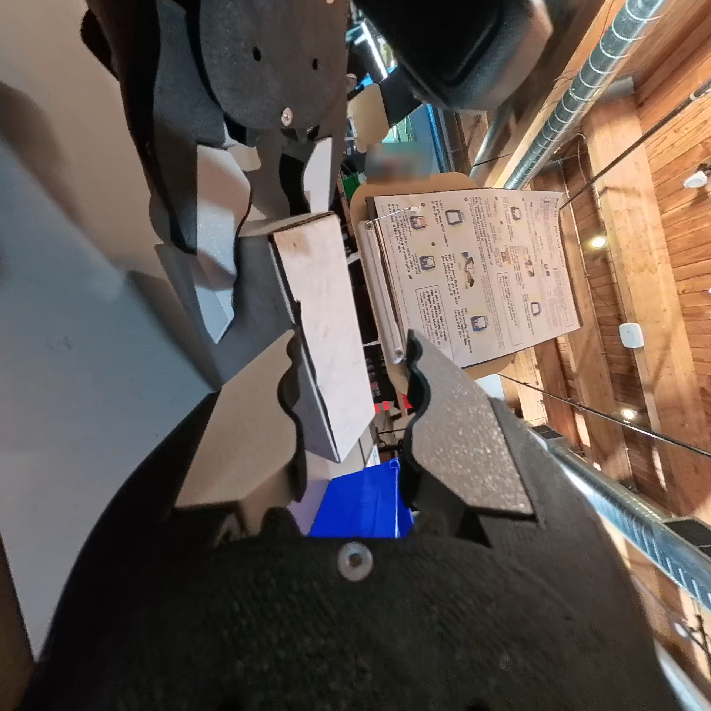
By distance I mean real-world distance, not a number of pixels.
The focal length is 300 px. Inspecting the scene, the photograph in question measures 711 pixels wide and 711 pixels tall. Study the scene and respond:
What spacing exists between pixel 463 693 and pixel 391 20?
5.04 inches

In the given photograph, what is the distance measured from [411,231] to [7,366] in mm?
451

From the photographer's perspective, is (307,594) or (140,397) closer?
(307,594)

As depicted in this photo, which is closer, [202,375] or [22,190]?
[22,190]

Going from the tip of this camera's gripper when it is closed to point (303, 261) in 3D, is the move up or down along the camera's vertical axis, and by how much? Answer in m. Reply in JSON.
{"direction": "up", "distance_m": 0.032}

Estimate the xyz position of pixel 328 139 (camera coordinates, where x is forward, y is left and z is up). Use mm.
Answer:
(154, 14, 112)

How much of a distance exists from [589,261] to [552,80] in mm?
2109

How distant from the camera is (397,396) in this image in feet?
6.153

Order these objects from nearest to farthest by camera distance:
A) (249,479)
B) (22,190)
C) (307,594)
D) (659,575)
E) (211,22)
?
(307,594) → (249,479) → (211,22) → (22,190) → (659,575)

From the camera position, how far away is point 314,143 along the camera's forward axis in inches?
5.88

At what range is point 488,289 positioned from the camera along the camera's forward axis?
0.501m

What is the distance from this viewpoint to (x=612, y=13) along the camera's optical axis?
2284 mm

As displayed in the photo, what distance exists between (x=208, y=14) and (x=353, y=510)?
37.8 centimetres

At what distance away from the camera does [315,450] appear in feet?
0.640

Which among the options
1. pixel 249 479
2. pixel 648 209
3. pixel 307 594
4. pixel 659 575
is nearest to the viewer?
pixel 307 594

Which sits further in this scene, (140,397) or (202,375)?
(202,375)

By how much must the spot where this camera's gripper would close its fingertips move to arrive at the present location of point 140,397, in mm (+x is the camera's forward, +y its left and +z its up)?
(17, 122, -38)

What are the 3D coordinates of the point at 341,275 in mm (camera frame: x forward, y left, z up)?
(172, 8, 46)

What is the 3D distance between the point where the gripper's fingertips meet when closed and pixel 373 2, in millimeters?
107

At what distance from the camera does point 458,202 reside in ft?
1.597

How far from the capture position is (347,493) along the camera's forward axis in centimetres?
38.5

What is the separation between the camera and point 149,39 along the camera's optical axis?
0.086 m

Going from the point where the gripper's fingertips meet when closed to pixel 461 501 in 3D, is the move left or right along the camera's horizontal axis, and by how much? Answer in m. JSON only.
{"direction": "right", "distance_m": 0.022}

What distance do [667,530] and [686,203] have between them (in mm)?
2744

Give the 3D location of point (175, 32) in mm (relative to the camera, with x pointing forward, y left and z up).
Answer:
(86, 52, 93)

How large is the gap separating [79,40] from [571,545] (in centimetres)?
33.8

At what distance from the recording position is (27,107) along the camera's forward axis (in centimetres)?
14.6
